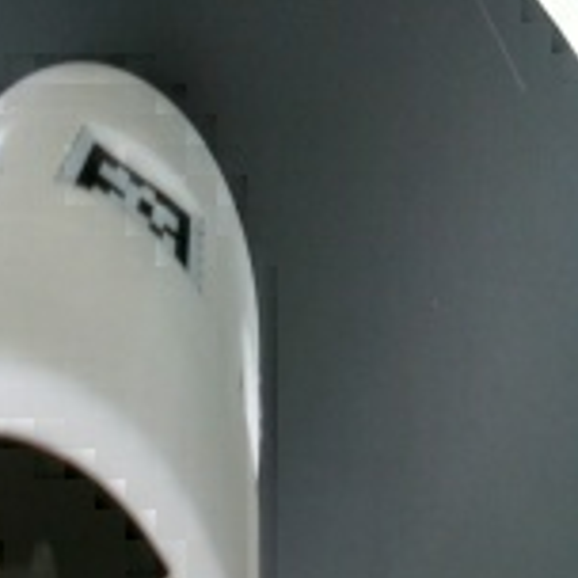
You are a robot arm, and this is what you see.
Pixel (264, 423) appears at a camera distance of 7.0 inches.
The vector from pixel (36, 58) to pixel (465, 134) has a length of 4.8 inches.
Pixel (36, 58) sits 6.2 inches from the camera.
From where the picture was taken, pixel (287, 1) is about 6.6 inches away.
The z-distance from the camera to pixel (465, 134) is 7.2 inches.
